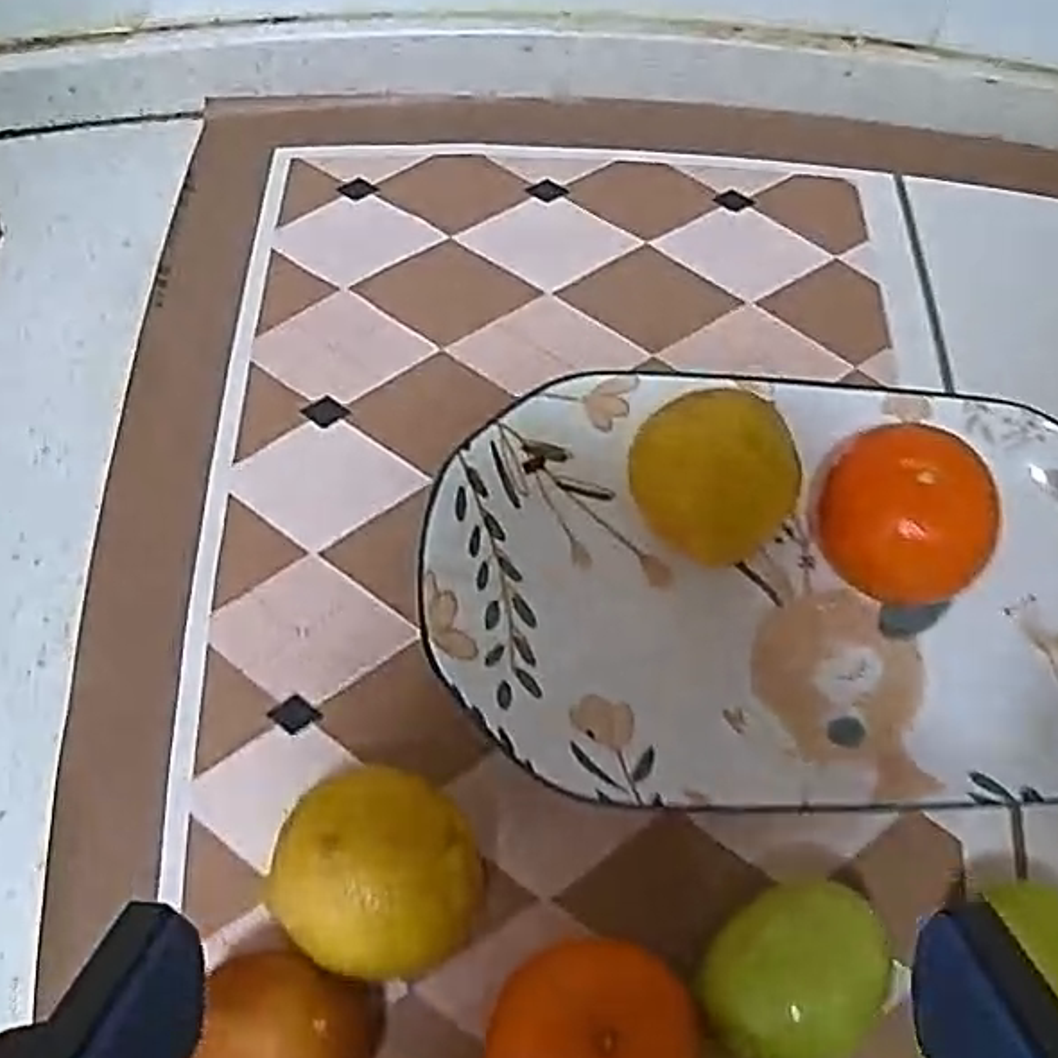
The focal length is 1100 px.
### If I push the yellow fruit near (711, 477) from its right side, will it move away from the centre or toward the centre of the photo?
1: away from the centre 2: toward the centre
2: toward the centre

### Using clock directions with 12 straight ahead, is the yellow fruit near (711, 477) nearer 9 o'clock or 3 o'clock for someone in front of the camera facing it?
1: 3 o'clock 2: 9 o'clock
2: 9 o'clock

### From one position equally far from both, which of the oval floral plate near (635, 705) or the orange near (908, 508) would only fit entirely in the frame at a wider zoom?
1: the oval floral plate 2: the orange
1: the oval floral plate

